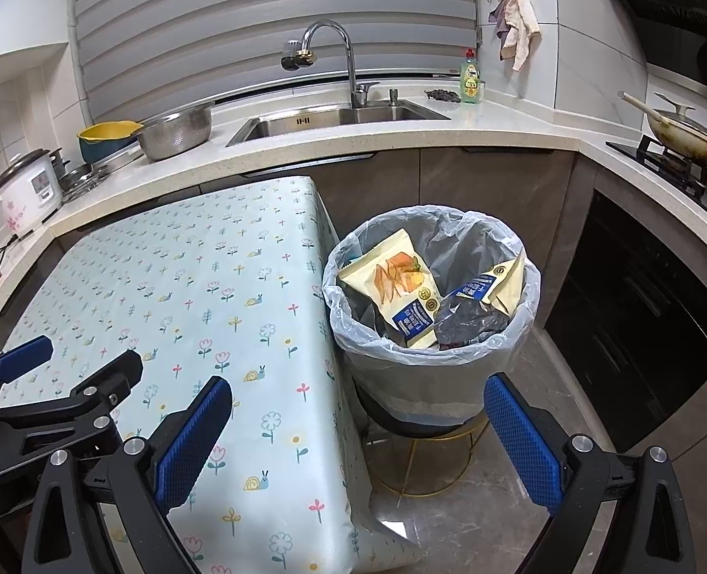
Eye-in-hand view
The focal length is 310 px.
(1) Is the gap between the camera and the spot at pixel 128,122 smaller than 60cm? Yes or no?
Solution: No
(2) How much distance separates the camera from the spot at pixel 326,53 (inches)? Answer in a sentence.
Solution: From the viewpoint of this photo, the spot at pixel 326,53 is 37.4in away.
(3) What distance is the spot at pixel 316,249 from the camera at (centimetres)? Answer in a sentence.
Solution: The distance between the lens and the spot at pixel 316,249 is 40.9cm.
